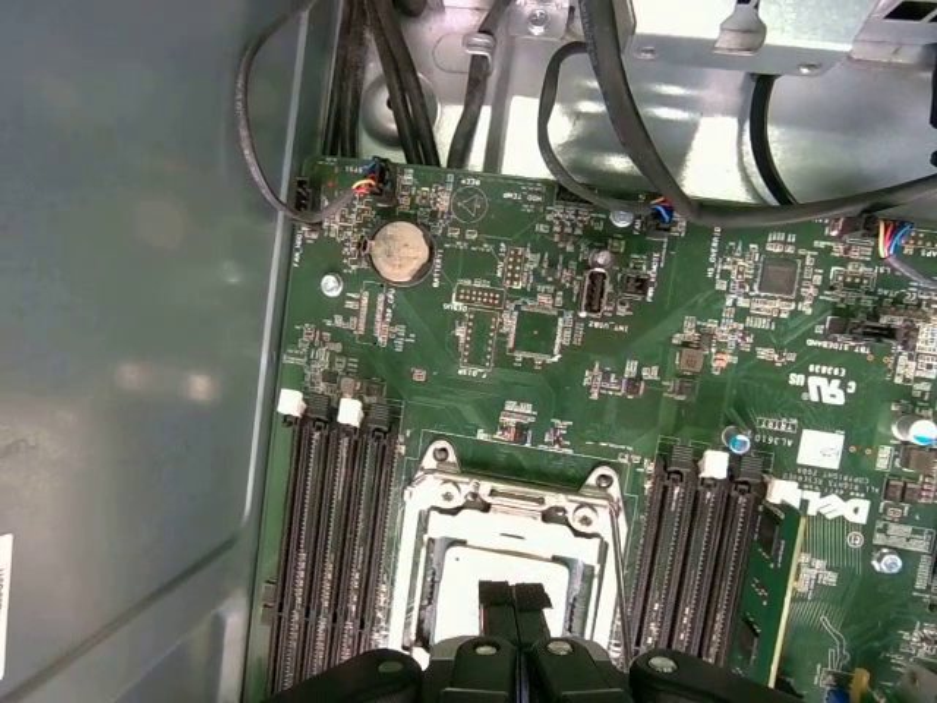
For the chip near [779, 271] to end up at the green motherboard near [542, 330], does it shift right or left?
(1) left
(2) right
1

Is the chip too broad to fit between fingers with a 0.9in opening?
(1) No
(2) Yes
1

